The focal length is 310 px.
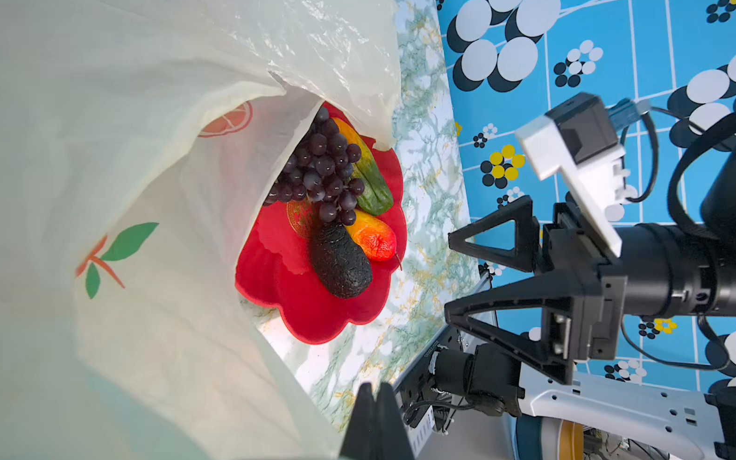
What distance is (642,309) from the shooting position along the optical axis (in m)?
0.200

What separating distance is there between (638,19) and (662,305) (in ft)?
1.833

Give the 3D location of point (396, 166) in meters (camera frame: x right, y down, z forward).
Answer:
(0.039, -0.080, 0.412)

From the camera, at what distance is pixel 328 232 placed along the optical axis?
13.31 inches

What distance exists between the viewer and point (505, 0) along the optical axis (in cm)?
61.7

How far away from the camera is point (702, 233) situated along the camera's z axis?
19.1 cm

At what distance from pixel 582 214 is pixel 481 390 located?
0.330m

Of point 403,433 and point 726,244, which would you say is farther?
point 726,244

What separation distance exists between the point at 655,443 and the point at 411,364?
0.291 metres

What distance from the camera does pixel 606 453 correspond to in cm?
100.4

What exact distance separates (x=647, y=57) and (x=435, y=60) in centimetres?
35.8

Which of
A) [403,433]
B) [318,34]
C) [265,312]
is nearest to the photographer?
[403,433]

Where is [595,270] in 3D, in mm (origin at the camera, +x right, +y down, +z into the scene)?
(128, 21, 176)

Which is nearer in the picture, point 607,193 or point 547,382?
point 607,193

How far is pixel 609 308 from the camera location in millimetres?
181

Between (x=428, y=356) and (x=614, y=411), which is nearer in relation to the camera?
(x=614, y=411)

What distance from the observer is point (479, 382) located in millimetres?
464

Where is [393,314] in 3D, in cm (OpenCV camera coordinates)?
(4.0, 11.7, 47.5)

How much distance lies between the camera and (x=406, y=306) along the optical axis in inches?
19.68

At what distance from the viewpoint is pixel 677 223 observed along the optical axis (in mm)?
205

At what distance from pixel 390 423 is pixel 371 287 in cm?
30.6

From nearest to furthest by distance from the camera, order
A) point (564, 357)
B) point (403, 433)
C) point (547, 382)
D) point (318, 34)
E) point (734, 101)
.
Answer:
1. point (403, 433)
2. point (318, 34)
3. point (564, 357)
4. point (547, 382)
5. point (734, 101)

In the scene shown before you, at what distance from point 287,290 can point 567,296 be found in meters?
0.237
